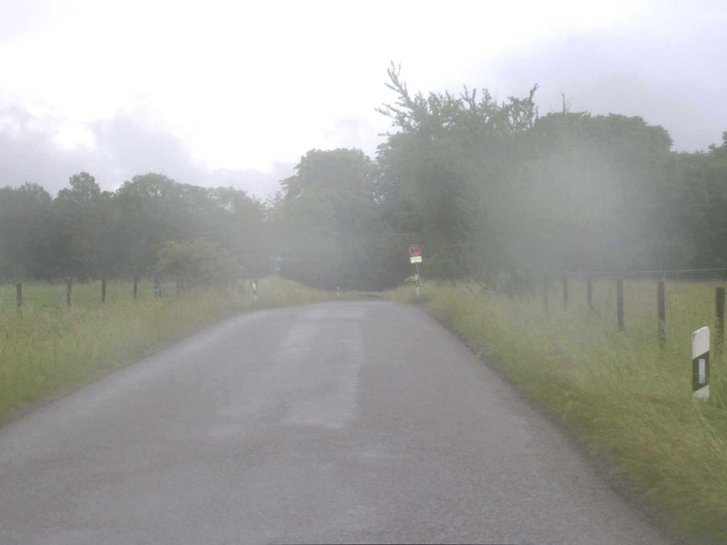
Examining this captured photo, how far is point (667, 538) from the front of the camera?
891 cm

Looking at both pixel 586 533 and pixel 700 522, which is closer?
pixel 700 522

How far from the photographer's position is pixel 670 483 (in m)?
9.16

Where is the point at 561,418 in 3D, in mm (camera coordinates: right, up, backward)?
(1973, -1444, -15477)

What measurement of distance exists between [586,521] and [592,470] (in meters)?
2.34

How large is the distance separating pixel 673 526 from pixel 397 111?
49.9 m

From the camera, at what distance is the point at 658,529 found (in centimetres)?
920

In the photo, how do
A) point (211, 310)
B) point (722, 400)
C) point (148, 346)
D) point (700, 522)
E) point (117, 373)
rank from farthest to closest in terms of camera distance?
point (211, 310) → point (148, 346) → point (117, 373) → point (722, 400) → point (700, 522)

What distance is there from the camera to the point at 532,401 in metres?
16.4

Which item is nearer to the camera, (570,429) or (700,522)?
(700,522)

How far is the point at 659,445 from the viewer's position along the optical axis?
32.1ft

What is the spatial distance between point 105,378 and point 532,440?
28.1 ft

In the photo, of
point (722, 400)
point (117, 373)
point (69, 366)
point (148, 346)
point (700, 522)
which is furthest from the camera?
point (148, 346)

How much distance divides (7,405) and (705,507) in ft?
25.8

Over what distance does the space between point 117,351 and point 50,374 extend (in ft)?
14.9

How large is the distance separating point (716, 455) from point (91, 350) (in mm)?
14096

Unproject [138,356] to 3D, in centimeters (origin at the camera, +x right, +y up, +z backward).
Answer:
(-343, -127, -2383)

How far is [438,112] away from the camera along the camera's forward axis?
184ft

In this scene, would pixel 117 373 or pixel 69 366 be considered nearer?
pixel 69 366

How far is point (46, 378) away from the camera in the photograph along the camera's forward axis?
18.1 metres

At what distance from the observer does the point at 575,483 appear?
10.5m

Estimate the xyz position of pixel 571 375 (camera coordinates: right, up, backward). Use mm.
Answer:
(2010, -989, -14997)

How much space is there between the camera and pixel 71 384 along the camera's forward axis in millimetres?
18222
